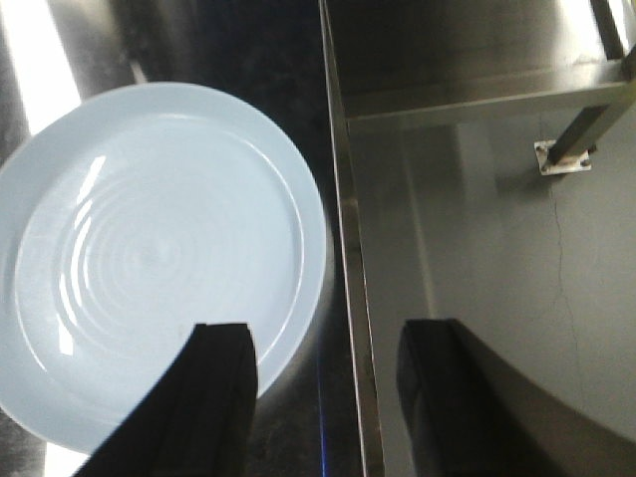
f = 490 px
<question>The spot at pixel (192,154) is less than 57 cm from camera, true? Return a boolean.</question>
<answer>True</answer>
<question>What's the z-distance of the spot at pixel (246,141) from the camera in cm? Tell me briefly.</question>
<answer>About 26.0 cm.</answer>
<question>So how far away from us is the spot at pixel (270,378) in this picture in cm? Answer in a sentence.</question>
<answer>I'd estimate 22.0 cm.</answer>
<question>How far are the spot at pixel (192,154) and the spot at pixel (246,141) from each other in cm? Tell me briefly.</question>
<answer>roughly 3.0 cm</answer>
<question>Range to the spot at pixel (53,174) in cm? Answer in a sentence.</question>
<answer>I'd estimate 26.7 cm.</answer>
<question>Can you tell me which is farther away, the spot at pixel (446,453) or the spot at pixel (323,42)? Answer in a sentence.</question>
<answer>The spot at pixel (323,42), it's more distant.</answer>
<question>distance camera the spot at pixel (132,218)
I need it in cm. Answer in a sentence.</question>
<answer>That's 26.0 cm.</answer>
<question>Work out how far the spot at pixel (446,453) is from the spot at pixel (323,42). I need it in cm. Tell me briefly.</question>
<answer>Roughly 25.4 cm.</answer>
